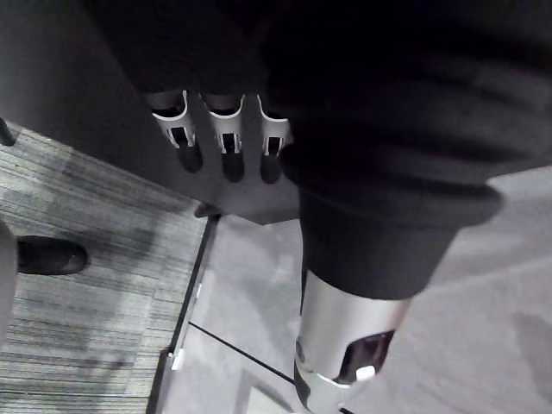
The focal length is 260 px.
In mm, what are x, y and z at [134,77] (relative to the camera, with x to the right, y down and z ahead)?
(-40, -37, 69)

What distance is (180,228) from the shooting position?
0.650 metres

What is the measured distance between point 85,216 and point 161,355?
0.347 meters

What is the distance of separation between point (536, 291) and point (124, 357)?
2.223 ft

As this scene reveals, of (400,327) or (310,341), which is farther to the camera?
(400,327)

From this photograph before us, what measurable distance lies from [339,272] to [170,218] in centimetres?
64.1

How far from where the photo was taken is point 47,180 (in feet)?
1.629

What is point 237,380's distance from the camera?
1.281 ft

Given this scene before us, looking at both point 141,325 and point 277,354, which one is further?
point 141,325

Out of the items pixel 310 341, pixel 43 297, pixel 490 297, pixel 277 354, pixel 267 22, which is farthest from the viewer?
pixel 43 297

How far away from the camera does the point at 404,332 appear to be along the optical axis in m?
0.223

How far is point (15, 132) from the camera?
47.3 centimetres

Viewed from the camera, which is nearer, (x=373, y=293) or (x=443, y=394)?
(x=373, y=293)

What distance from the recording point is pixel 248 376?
37.4 cm

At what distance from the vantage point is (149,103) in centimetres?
10.7

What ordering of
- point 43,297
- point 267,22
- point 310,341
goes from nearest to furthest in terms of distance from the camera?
point 267,22, point 310,341, point 43,297

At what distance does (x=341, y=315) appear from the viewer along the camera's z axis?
6.9 centimetres

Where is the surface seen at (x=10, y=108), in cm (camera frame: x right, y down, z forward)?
(-25.6, -10.1, 23.9)

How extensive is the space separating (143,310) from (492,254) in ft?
2.079

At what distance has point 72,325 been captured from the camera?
0.500 meters

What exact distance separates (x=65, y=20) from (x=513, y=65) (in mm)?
208

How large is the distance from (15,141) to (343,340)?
671mm

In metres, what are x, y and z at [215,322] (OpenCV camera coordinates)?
(-0.131, 0.205, 0.499)
